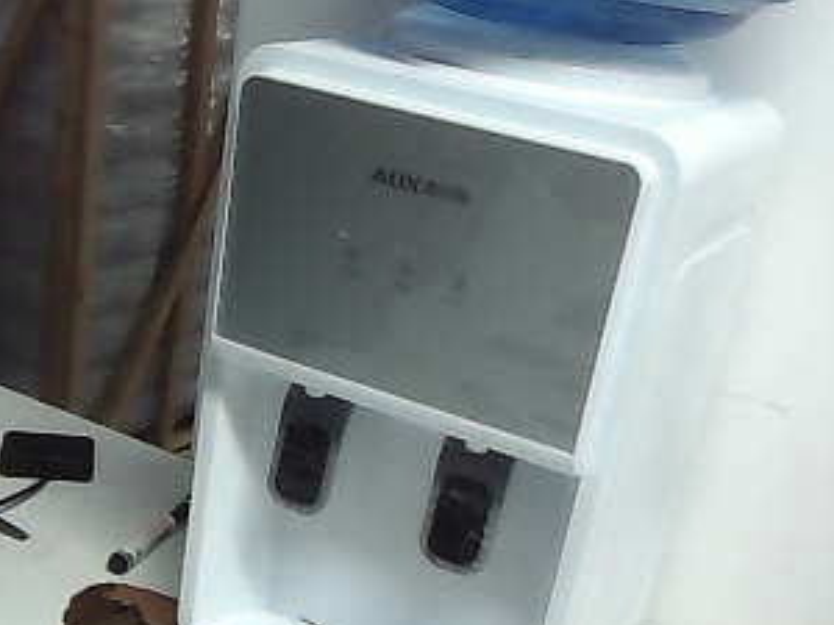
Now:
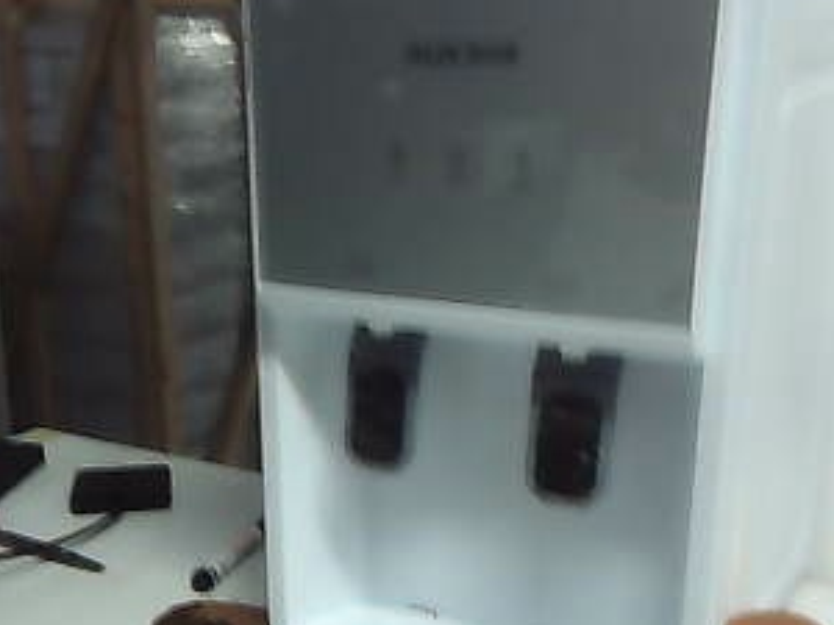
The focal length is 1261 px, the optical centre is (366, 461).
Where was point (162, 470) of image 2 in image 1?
[87, 442]
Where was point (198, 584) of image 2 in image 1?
[114, 567]
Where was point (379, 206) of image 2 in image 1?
[331, 296]
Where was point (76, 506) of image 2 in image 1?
[4, 468]
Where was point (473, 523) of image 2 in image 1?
[369, 562]
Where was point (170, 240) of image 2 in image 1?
[102, 161]
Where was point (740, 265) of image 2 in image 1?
[623, 405]
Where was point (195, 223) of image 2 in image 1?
[129, 148]
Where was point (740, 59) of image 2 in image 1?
[648, 247]
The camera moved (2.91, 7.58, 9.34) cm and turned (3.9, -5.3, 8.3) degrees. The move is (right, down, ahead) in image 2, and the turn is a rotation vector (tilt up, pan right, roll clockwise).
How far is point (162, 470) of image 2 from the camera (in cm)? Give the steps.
In image 1: (87, 442)
Lens distortion: small
Without the rotation = (87, 442) rotated by (-3.9, 5.3, -8.3) degrees = (213, 559)
Shift in y = 559 - 470 = 89 px
Pixels from centre = 559 - 461 = 98 px
Depth = (focal length × move down - pixels from centre × move ahead) / shift = (1261 × 7.58 - 98 × 9.34) / 89 = (9558.38 - 915.32) / 89 = 8643.06 / 89 = 97.1 cm
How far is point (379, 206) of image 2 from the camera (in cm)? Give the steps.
In image 1: (331, 296)
Lens distortion: small
Without the rotation = (331, 296) rotated by (-3.9, 5.3, -8.3) degrees = (430, 381)
Shift in y = 381 - 206 = 175 px
Pixels from centre = 381 - 461 = -80 px
Depth = (focal length × move down - pixels from centre × move ahead) / shift = (1261 × 7.58 - (-80) × 9.34) / 175 = (9558.38 - (-747.2)) / 175 = 10305.58 / 175 = 58.9 cm
